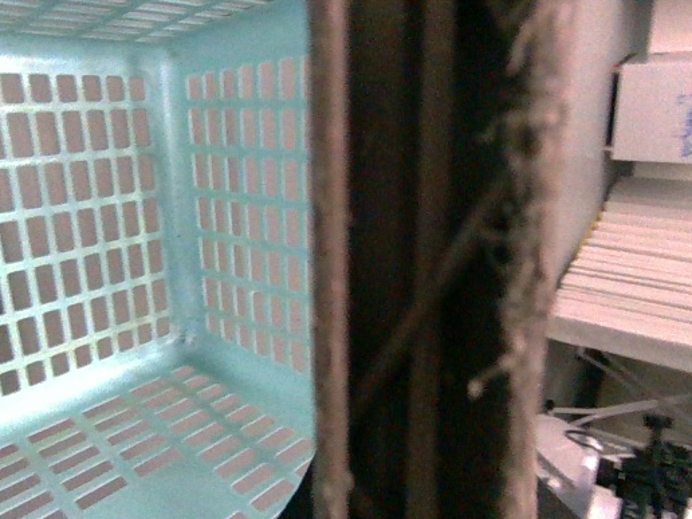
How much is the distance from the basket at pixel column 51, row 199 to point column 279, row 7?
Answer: 161 millimetres
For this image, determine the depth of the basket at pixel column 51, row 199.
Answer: 289 millimetres
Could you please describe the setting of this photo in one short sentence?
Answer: It is a cluttered indoor space with a shelf on the right.
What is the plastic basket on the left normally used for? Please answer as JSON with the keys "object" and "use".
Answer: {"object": "plastic basket", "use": "holding and carrying items"}
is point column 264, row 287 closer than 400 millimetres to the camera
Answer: yes
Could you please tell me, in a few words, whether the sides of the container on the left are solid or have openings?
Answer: They have openings.
